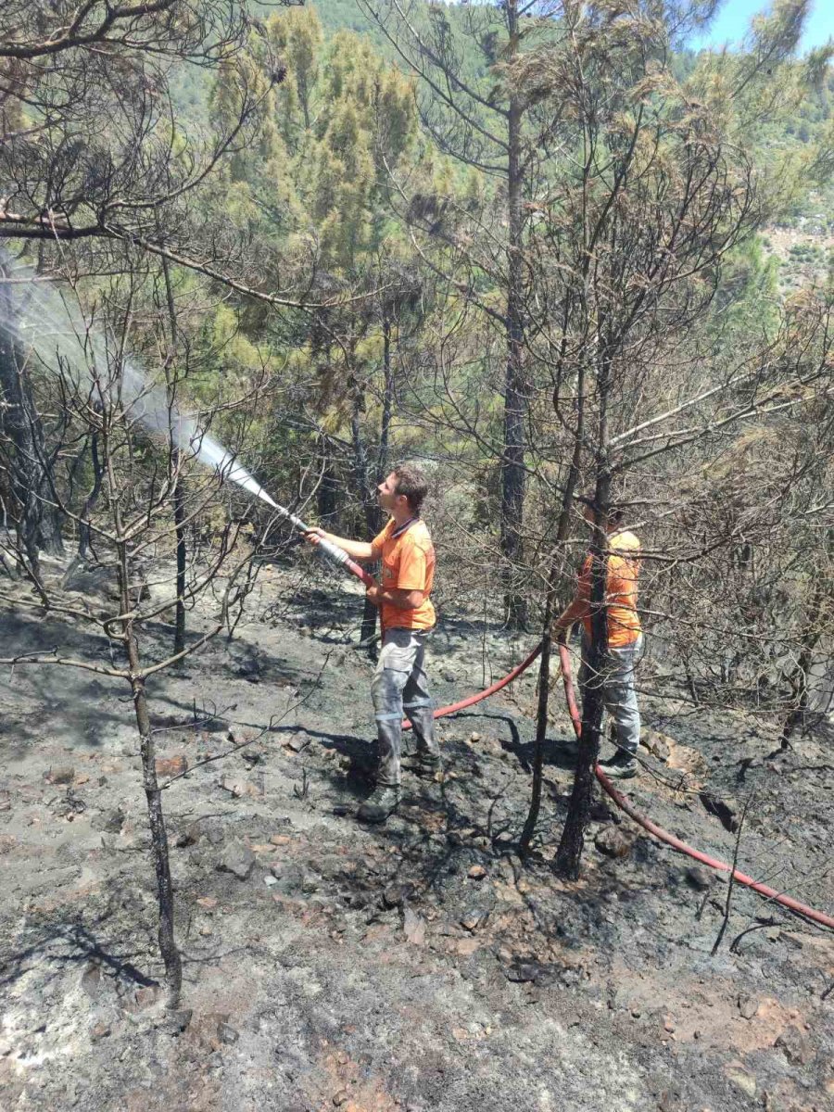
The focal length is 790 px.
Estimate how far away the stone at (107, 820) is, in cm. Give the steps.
Opposite edges: (91, 820), (126, 820)
Real size ≈ 18.2 cm
Size in pixels = 126 − 91 = 35 px
Distance from the camera = focal length × real size / size in pixels = 790 × 18.2 / 35 = 410.8 cm
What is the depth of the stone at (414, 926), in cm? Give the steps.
Opposite edges: (410, 907), (410, 944)
Real size ≈ 17.6 cm
Size in pixels = 944 − 907 = 37 px
Distance from the camera = focal length × real size / size in pixels = 790 × 17.6 / 37 = 375.8 cm
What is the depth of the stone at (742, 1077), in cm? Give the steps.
Opposite edges: (725, 1066), (756, 1091)
Real size ≈ 15.9 cm
Size in pixels = √((756 − 725)² + (1091 − 1066)²) = 40 px
Distance from the camera = focal length × real size / size in pixels = 790 × 15.9 / 40 = 314.0 cm
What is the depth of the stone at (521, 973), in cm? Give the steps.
Opposite edges: (505, 971), (540, 971)
Real size ≈ 16.0 cm
Size in pixels = 540 − 505 = 35 px
Distance from the camera = focal length × real size / size in pixels = 790 × 16.0 / 35 = 361.1 cm
